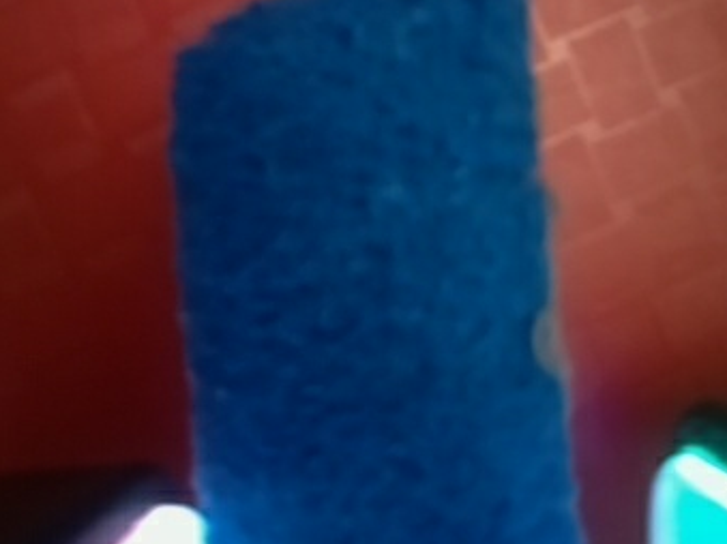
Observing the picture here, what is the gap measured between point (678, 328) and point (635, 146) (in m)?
0.020

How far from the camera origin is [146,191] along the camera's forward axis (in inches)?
2.81

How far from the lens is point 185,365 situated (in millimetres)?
74

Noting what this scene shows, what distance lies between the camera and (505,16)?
6.9cm

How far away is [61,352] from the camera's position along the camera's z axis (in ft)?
0.241

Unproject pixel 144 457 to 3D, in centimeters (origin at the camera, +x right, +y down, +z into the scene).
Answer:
(-2.3, 1.9, 7.5)

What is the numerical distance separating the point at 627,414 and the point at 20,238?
6.5 cm

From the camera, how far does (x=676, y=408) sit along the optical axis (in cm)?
7.5

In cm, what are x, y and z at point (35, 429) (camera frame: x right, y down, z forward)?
(-3.4, 1.6, 7.4)

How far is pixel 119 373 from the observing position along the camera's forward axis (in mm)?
74

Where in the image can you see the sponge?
[372,337]

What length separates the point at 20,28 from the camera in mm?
69

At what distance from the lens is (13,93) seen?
0.070 metres
